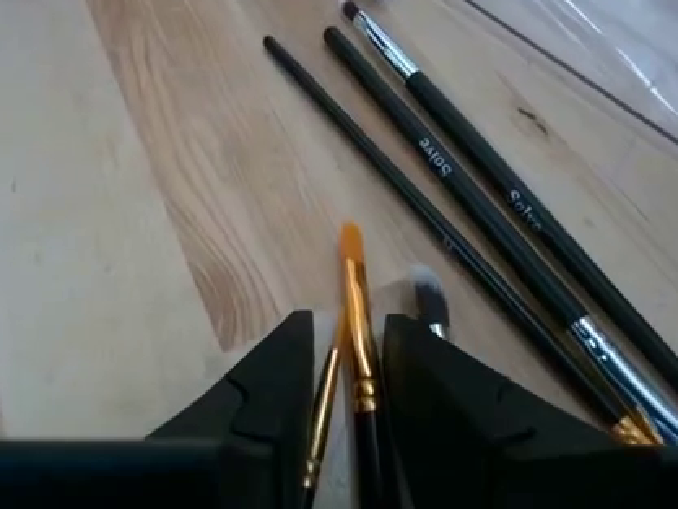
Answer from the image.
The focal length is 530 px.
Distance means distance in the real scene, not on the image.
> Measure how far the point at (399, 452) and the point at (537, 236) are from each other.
6 cm
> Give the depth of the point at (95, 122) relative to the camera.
13 cm
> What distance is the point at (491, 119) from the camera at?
15 cm
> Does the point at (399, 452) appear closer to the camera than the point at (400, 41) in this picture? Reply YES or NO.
YES
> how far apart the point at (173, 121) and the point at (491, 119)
9 cm
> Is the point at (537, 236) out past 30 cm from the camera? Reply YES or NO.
NO
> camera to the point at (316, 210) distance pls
13 cm
